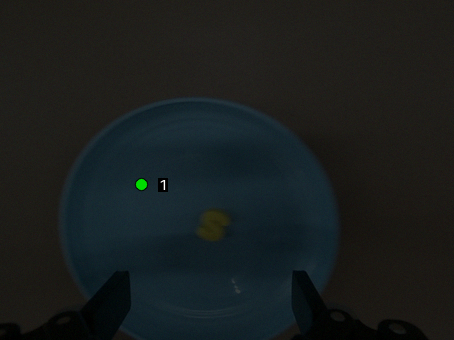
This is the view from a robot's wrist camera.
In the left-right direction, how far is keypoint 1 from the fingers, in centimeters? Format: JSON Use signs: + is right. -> {"right_cm": -5.5}
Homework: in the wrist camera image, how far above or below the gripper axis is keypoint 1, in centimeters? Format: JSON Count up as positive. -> {"up_cm": 5.0}
